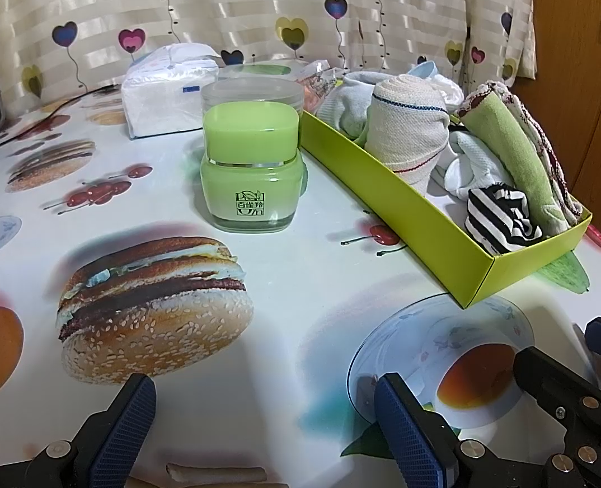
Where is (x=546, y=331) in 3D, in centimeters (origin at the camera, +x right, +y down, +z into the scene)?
(13.5, 4.1, 14.7)

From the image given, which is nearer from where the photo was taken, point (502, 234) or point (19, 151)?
point (502, 234)

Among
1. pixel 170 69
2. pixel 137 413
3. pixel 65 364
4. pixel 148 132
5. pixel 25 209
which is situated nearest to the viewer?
pixel 137 413

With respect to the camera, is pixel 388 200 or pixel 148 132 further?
pixel 148 132

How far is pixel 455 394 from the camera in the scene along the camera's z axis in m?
0.118

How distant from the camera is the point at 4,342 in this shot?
0.113 m

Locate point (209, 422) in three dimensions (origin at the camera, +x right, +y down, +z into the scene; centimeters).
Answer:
(-3.1, 6.1, 10.3)

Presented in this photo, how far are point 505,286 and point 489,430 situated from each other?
0.285 feet

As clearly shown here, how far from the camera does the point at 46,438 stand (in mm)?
85

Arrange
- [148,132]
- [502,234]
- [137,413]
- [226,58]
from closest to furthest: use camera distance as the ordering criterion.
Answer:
[137,413], [502,234], [148,132], [226,58]

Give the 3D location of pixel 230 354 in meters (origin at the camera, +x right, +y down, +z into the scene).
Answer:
(-0.027, 0.042, 0.126)

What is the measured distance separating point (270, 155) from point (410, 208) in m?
0.077

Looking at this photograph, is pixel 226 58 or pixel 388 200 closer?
pixel 388 200

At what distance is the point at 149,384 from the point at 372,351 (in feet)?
0.284

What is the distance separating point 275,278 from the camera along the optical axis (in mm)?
161

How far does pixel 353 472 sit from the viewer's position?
94mm

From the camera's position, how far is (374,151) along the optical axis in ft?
0.642

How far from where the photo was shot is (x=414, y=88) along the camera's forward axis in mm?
171

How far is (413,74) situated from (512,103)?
0.468 ft

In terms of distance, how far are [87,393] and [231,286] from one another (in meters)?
0.079

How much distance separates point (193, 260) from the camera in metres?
0.165

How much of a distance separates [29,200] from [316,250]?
8.73 inches

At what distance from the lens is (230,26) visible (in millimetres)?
550
